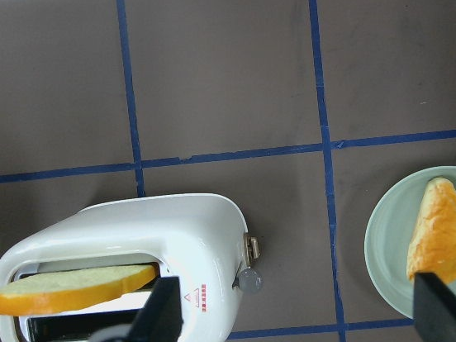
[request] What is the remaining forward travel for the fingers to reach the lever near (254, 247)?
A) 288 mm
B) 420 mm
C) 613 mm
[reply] A) 288 mm
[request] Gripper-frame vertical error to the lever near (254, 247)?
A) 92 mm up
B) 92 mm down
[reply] B) 92 mm down
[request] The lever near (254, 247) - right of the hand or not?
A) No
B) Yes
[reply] A) No
